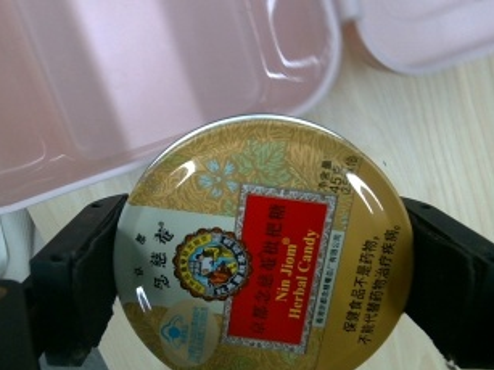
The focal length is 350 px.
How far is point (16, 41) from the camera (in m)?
0.232
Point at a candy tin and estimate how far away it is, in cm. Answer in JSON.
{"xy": [264, 254], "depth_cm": 6.9}
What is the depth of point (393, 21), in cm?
14.2
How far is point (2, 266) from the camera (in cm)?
33.6
